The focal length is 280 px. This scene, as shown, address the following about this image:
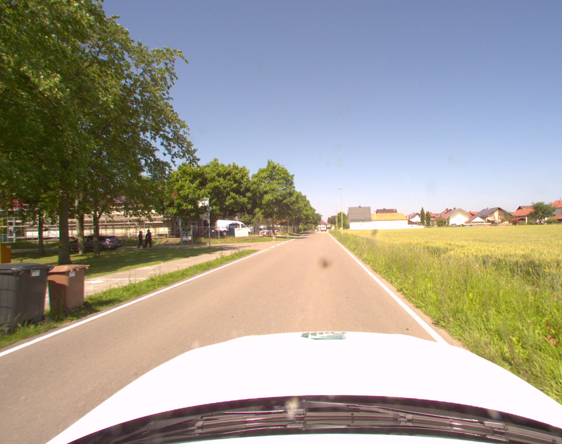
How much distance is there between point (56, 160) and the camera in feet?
42.9

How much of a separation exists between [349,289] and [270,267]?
4.65 meters

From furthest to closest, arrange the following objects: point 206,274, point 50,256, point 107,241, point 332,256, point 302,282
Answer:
point 107,241 > point 50,256 > point 332,256 > point 206,274 > point 302,282

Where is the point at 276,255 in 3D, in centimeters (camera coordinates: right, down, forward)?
(-16, 185, 1574)

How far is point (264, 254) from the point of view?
54.1 ft

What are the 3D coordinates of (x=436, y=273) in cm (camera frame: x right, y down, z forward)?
(309, 101, 509)

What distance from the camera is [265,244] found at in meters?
27.7

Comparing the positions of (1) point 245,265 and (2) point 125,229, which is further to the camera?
(2) point 125,229

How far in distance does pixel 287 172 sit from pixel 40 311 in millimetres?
34780

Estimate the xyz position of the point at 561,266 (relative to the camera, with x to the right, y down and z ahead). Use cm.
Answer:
(555, 86, 474)

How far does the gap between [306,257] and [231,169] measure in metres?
22.3

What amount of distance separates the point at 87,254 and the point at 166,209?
13554 mm

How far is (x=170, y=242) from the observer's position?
34.9 meters

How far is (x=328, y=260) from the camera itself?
1255 cm

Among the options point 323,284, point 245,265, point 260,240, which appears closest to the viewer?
point 323,284

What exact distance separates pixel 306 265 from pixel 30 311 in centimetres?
798

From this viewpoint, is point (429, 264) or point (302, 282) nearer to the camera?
point (429, 264)

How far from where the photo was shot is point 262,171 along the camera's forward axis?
3908cm

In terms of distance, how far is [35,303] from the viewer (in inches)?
195

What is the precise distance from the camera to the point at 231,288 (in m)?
7.28

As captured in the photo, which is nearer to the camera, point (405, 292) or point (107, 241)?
point (405, 292)

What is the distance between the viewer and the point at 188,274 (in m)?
9.72

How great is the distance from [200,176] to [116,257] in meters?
15.2
